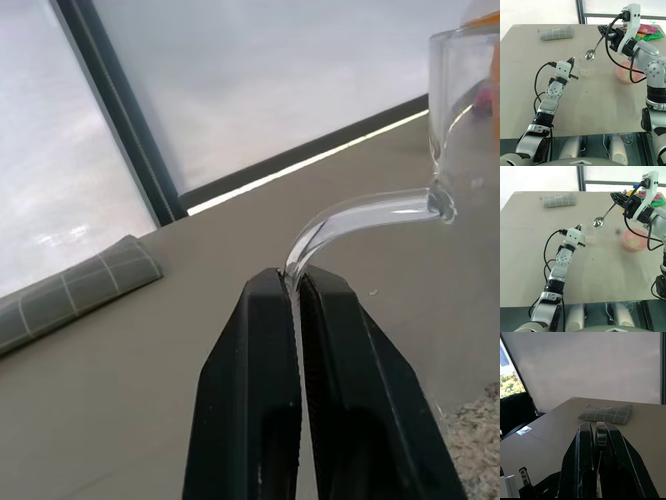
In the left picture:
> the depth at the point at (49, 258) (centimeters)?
Depth: 69.4 centimeters.
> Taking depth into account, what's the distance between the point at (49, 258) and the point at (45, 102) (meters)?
Somewhere around 0.253 meters.
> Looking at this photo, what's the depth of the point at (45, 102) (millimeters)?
The depth is 646 millimeters.
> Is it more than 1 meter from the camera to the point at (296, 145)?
Nope.
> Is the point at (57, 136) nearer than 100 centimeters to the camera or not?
Yep.
